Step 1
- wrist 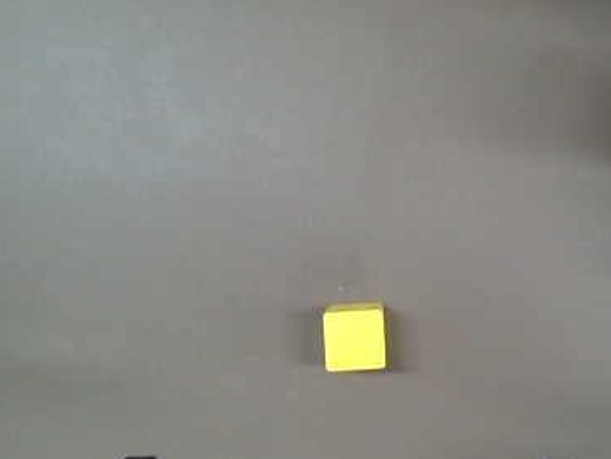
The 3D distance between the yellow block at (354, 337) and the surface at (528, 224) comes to 0.185m.
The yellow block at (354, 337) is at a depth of 0.523m.
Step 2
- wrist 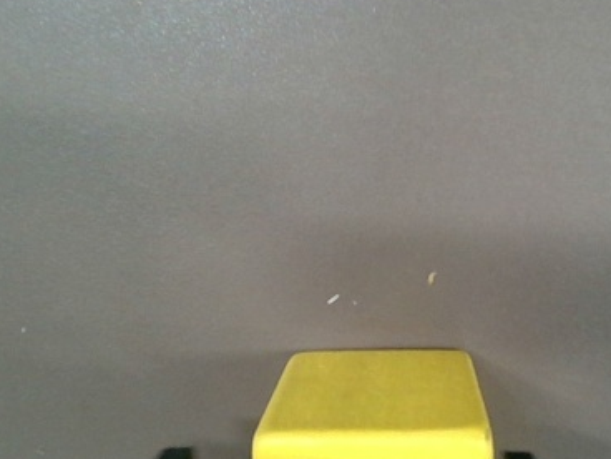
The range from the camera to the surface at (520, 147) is 0.158m.
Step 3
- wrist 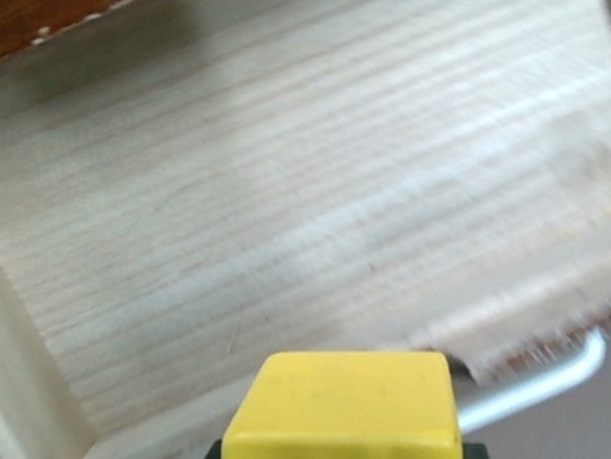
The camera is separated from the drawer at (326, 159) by 0.297m.
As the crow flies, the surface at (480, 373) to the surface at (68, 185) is 0.200m.
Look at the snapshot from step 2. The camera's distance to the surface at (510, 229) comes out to 0.162m.
